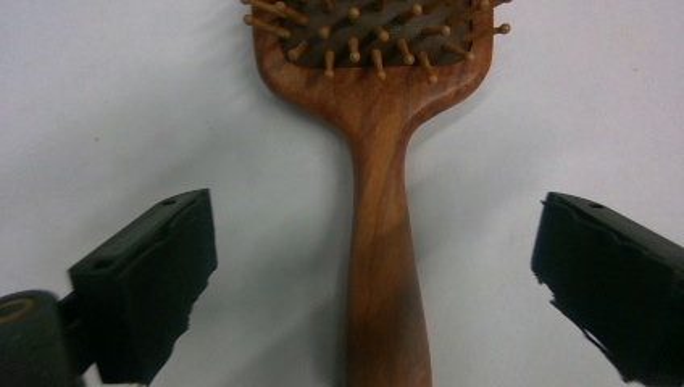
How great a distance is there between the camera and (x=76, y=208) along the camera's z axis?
0.129 m

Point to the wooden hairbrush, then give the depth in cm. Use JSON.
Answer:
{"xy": [379, 162], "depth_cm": 11.7}

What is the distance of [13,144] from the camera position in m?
0.128

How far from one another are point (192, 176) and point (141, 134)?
0.081ft

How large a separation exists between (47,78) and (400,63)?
12.9 centimetres

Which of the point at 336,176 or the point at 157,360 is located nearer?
the point at 157,360

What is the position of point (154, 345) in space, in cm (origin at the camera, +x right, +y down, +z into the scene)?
(-3.6, 2.9, 6.6)

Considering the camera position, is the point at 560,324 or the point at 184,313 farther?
the point at 560,324

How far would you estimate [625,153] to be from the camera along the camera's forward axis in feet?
0.457

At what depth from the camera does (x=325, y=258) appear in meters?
0.133

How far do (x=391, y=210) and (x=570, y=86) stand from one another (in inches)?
3.59

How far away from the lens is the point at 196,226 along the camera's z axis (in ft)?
0.272

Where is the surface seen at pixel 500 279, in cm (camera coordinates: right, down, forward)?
(6.2, 3.4, 13.6)

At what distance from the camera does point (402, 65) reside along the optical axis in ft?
0.380

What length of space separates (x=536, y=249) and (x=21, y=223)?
0.172 meters

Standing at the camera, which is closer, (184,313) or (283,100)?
(184,313)

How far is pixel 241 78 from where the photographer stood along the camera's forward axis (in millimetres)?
132

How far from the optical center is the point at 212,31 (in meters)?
0.132
